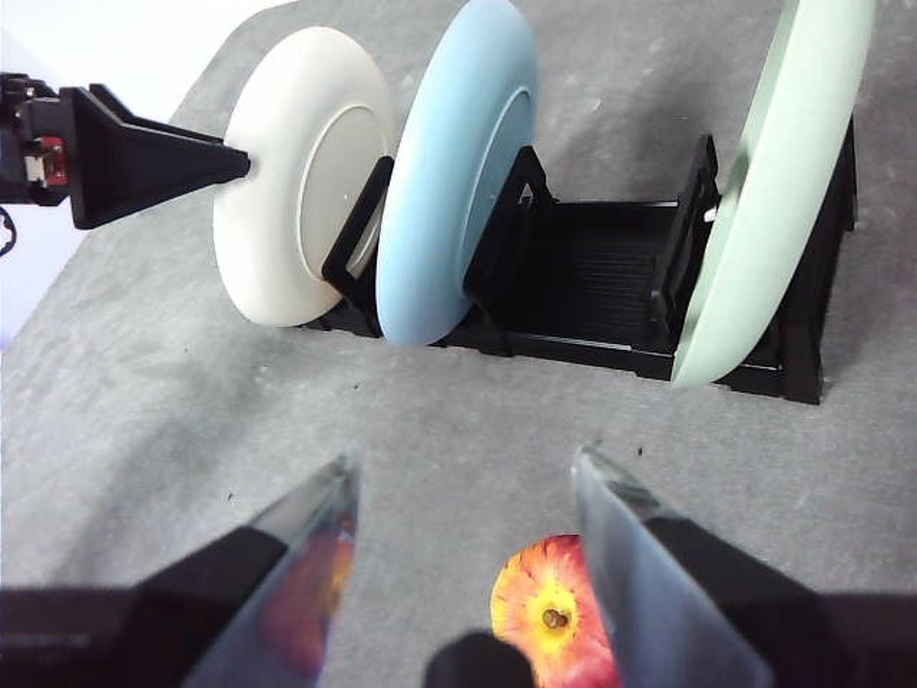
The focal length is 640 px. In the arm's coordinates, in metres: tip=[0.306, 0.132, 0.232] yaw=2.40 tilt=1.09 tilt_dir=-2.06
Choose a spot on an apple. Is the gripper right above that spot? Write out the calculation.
Apple: at (546, 612)
Going straight down, the gripper lands at: (669, 676)
Gap right in the image ≈ -0.036 m
Gap up in the image ≈ 0.016 m
Image right, in the arm's axes = (cos(yaw), sin(yaw)) = (cos(2.40), sin(2.40)) = (-0.737, 0.675)
Image up, in the arm's axes = (-sin(yaw), cos(yaw)) = (-0.675, -0.737)
Move = gap right * image right + gap up * image up = -0.036 * (-0.737, 0.675) + 0.016 * (-0.675, -0.737) = (0.016, -0.036) m
New position = tip + move = (0.306, 0.132) + (0.016, -0.036) = (0.322, 0.096) m
Distance to move = sqrt(0.016^2 + (-0.036)^2) = 0.039 m
Lined up (within 0.02 m)? 0.039 >= 0.02, so no
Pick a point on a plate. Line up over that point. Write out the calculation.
Plate: at (313, 122)
Going straight down, the gripper lands at: (669, 676)
Gap right in the image ≈ -0.127 m
Gap up in the image ≈ 0.273 m
Image right, in the arm's axes = (cos(yaw), sin(yaw)) = (cos(2.40), sin(2.40)) = (-0.737, 0.675)
Image up, in the arm's axes = (-sin(yaw), cos(yaw)) = (-0.675, -0.737)
Move = gap right * image right + gap up * image up = -0.127 * (-0.737, 0.675) + 0.273 * (-0.675, -0.737) = (-0.091, -0.287) m
New position = tip + move = (0.306, 0.132) + (-0.091, -0.287) = (0.215, -0.155) m
Distance to move = sqrt((-0.091)^2 + (-0.287)^2) = 0.301 m
Lined up before moving (within 0.02 m)? 0.301 >= 0.02, so no
